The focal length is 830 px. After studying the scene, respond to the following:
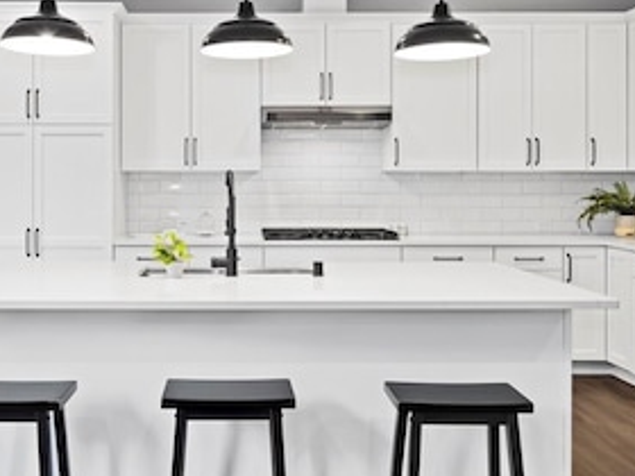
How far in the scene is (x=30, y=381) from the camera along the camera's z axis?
2.88m

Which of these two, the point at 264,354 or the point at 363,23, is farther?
the point at 363,23

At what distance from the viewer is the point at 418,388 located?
9.15ft

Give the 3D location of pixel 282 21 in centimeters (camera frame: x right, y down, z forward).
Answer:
(-24, -146, 554)

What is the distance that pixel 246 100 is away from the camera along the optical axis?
18.3 feet

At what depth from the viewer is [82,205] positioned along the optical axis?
5215mm

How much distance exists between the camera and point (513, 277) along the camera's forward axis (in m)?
3.42

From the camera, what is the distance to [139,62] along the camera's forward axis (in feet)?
17.9

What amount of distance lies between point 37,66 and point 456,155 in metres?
2.87

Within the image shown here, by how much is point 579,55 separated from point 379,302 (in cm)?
370

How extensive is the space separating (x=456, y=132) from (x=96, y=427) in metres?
3.56

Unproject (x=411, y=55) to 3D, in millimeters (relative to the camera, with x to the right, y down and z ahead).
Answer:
(384, -762, 3479)

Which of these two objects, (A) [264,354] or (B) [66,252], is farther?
(B) [66,252]

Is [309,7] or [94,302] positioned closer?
[94,302]

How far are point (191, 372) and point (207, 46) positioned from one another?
1354 mm

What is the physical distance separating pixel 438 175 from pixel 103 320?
3607 mm

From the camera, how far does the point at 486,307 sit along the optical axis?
2.82 meters

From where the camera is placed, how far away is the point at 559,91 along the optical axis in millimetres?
5793

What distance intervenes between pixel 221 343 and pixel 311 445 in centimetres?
50

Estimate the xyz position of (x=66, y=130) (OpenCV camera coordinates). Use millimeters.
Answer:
(-1623, -698, 5201)

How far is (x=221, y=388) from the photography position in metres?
2.69
